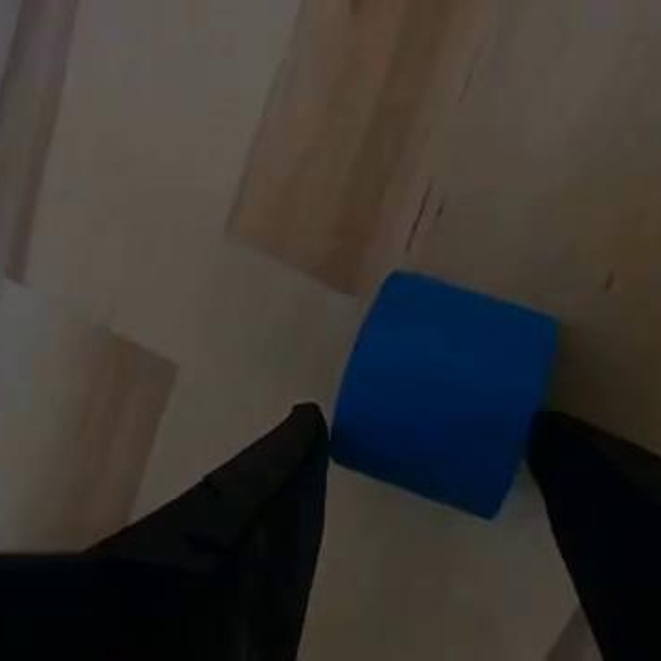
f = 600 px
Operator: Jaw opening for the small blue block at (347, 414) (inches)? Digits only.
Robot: 1.1
